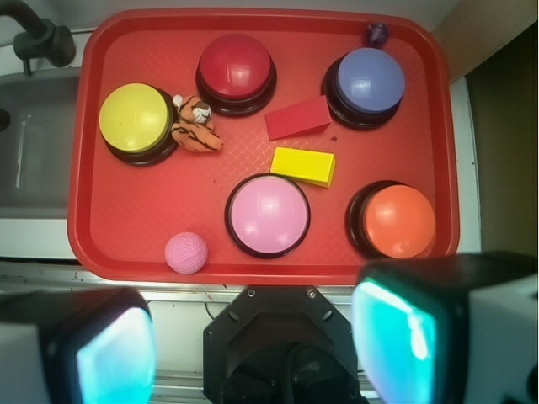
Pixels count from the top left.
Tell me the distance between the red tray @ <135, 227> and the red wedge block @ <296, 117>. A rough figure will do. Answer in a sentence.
From the red tray to the red wedge block @ <296, 117> it is 21 centimetres.
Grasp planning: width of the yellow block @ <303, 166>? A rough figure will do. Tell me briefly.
In reality, the yellow block @ <303, 166> is 3 centimetres wide.
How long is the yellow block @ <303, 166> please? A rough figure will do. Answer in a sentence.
Taking its longest dimension, the yellow block @ <303, 166> measures about 6 centimetres.
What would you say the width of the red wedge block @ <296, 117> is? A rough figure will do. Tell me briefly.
Measured across, the red wedge block @ <296, 117> comes to 3 centimetres.
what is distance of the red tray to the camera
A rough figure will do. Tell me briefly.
The depth at the red tray is 30 centimetres.
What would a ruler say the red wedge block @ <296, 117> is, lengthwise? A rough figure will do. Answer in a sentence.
The estimate for the length of the red wedge block @ <296, 117> is 7 centimetres.
